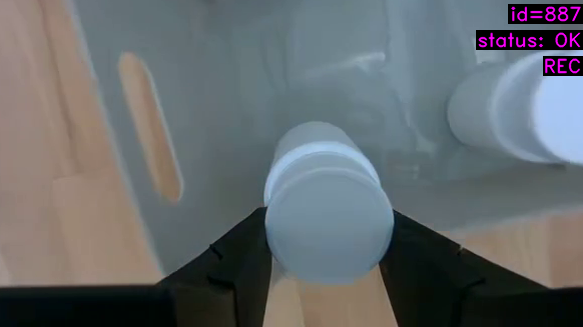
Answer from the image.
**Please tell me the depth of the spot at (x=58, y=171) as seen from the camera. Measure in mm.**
191

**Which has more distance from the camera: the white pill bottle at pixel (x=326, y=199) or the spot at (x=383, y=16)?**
spot at (x=383, y=16)

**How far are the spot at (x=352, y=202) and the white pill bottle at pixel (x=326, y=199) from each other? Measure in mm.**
7

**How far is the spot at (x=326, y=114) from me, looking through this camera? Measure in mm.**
172

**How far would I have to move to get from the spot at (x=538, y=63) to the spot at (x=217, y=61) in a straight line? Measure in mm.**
139

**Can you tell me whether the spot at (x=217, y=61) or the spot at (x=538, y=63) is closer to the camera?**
spot at (x=538, y=63)

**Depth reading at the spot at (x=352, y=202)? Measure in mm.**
85

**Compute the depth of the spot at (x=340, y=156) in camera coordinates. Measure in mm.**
93

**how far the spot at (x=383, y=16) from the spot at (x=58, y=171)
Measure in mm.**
203

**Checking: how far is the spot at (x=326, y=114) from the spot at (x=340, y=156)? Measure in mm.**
83

